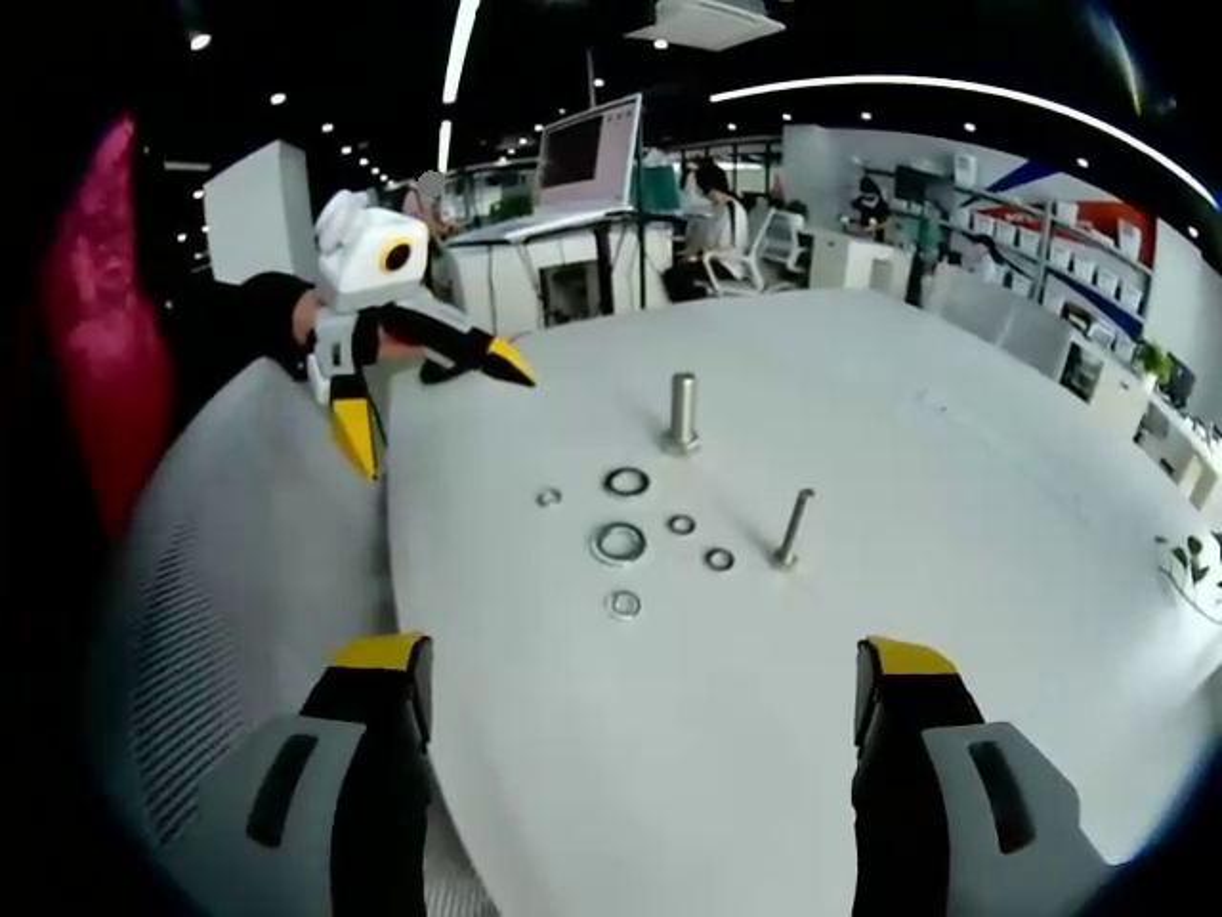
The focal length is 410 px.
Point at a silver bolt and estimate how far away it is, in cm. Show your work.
Position in the image: (680, 440)
Edges: (681, 373), (681, 455)
Size in the image = 455 - 373 = 82 px
True size: about 6.7 cm
Distance from the camera = focal length * true size / size in the image = 410 * 6.7 / 82 = 33.5 cm
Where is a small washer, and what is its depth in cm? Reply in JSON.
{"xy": [625, 482], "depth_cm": 31.1}
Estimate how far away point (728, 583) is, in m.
0.231
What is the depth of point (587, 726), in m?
0.167
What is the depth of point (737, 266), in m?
2.122
